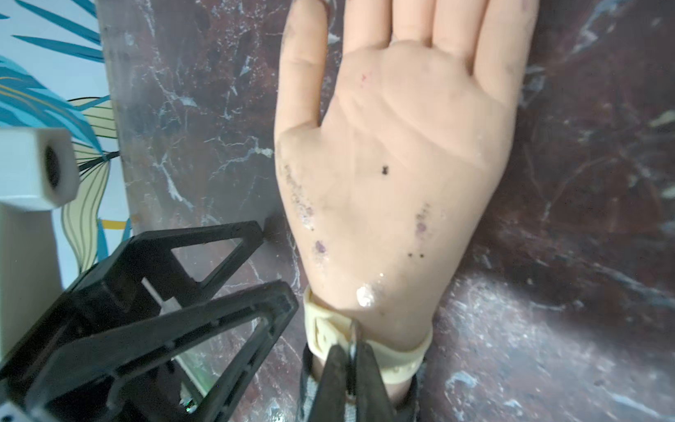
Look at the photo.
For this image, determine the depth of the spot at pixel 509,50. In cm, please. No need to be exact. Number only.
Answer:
8
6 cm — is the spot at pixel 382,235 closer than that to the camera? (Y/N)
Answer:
N.
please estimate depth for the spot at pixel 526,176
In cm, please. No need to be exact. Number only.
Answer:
10
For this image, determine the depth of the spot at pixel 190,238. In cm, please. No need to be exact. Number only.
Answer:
20
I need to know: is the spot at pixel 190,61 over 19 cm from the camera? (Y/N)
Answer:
Y.
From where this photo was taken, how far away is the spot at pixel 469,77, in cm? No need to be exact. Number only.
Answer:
8
